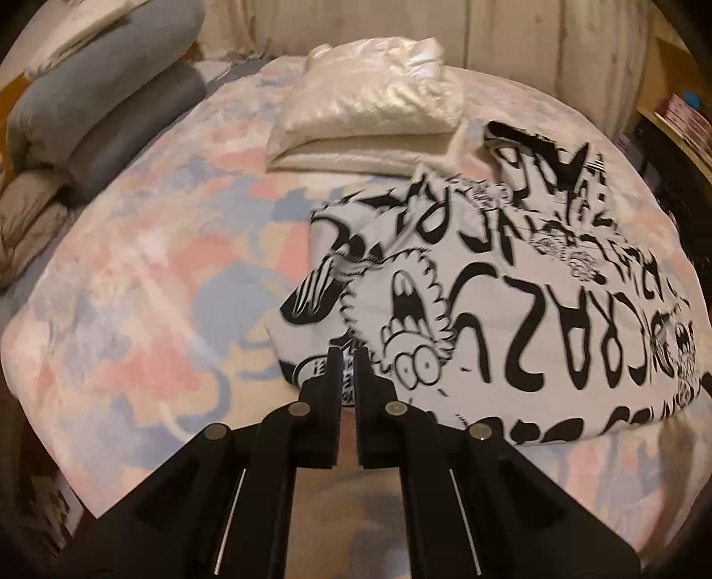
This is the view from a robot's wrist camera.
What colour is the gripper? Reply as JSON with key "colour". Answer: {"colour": "black"}
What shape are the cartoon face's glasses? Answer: Round
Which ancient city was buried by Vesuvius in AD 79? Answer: Pompeii
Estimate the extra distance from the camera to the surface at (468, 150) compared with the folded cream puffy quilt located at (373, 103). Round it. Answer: 5 in
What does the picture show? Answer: A black gripper is held over a bed with a pastel patterned cover, on which lie a black-and-white printed cloth and a shiny cream folded item.
